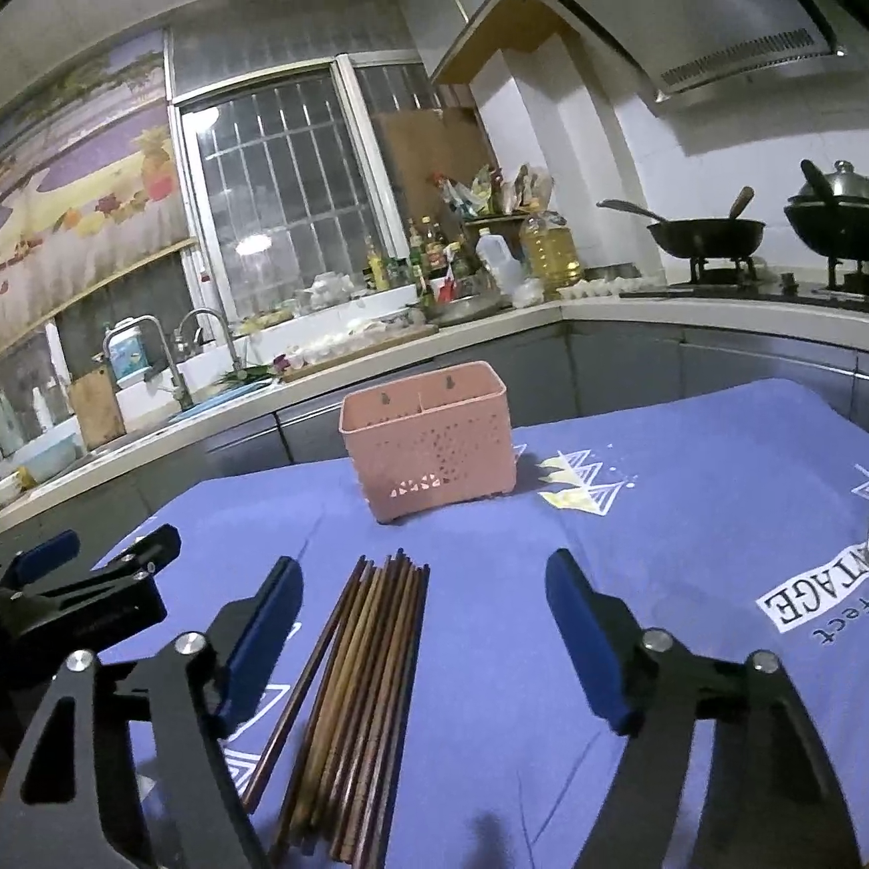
Q1. Tell me the distance between the chopsticks located at [359, 681] and the pink basket located at [428, 440]. Answer in cm.
A1. 22.6 centimetres

Q2. Width of the pink basket located at [428, 440] greater than 7 centimetres? Answer yes or no.
A2. yes

Q3. Work out how far the pink basket located at [428, 440] is from the camera's viewpoint. Answer in cm.
A3. 38.9 centimetres

Q4. Distance of the chopsticks located at [359, 681] from the lens (cm)?
A4. 23.9 centimetres

